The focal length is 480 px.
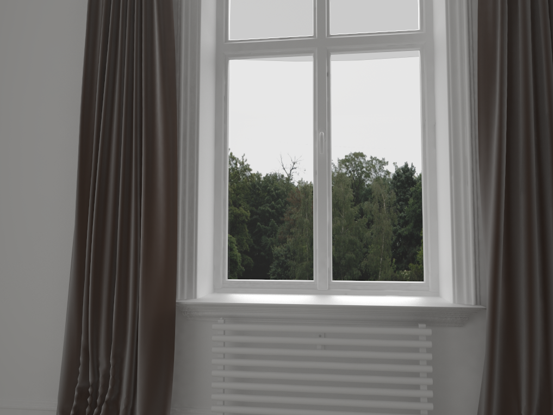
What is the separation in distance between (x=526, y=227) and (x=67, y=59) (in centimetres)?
216

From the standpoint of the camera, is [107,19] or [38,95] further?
[38,95]

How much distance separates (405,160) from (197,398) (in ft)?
4.90

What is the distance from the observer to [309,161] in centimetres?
248

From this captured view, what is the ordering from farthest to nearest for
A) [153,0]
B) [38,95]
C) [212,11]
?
[212,11] → [38,95] → [153,0]

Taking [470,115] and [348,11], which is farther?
[348,11]

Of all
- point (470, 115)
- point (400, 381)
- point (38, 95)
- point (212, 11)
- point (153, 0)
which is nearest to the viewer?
point (400, 381)

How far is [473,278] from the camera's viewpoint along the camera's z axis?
198 cm

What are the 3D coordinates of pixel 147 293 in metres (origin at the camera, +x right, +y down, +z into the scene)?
(-0.54, 0.36, 2.01)

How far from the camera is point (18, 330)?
7.35 ft

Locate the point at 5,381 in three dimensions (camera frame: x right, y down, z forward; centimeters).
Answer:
(-125, 81, 223)

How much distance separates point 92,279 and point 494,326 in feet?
5.34

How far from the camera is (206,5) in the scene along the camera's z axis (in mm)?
2368

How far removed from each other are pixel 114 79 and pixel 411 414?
1.89m

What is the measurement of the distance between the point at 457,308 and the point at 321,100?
1196 mm

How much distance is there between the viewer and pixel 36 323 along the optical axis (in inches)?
87.9

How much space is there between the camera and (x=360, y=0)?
251 centimetres

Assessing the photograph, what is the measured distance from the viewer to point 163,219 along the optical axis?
2.05m

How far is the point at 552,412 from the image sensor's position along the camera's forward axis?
1793 mm

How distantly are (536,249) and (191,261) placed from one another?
4.64ft

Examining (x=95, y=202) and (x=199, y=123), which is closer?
(x=95, y=202)

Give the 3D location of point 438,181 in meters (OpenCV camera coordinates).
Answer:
(0.77, -0.12, 2.30)

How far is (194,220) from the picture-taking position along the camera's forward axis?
2.20 m
